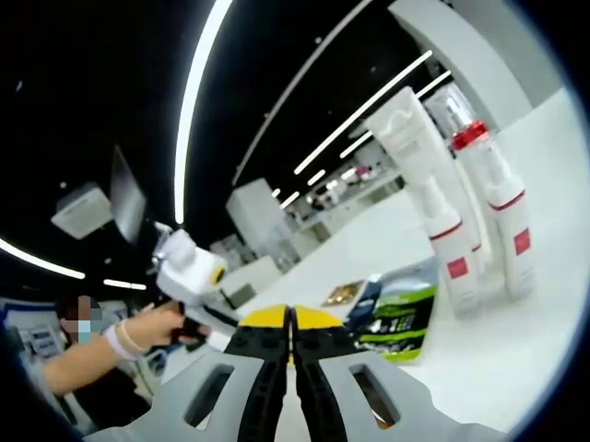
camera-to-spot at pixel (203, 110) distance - 86.3 in
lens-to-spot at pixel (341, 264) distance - 18.0 in
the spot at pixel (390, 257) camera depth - 12.5 in
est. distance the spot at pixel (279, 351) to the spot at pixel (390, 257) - 12.3 in
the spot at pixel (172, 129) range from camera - 80.9 in
